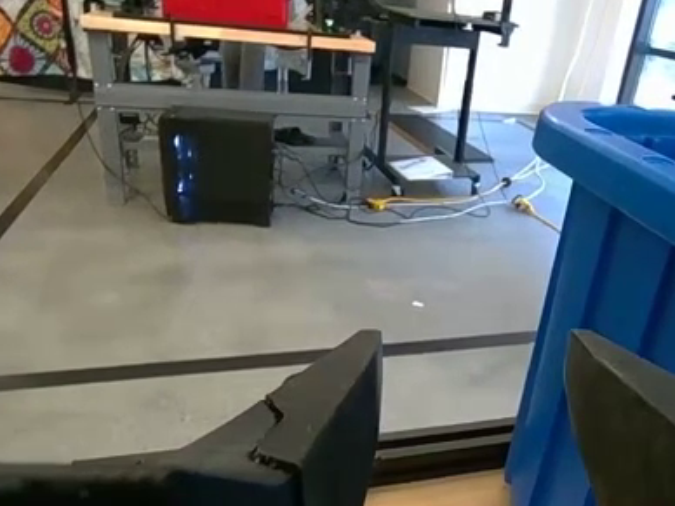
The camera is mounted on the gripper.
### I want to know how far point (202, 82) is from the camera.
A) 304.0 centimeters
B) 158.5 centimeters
A

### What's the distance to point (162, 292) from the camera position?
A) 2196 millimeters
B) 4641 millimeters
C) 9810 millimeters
A

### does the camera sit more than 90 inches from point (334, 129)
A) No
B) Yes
B

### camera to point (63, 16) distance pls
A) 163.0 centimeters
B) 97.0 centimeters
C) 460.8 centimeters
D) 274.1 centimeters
C

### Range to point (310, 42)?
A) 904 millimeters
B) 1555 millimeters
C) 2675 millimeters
C

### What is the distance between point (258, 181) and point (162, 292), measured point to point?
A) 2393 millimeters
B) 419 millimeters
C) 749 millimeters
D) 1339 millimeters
C

